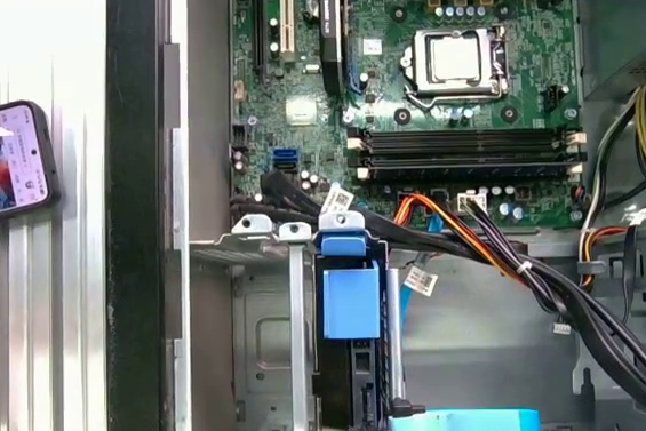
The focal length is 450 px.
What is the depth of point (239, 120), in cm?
31.4
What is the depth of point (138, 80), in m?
0.16
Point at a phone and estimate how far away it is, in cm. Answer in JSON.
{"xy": [18, 164], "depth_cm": 31.8}
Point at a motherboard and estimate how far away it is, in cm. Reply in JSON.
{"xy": [387, 93], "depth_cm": 31.6}
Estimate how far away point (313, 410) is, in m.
0.17
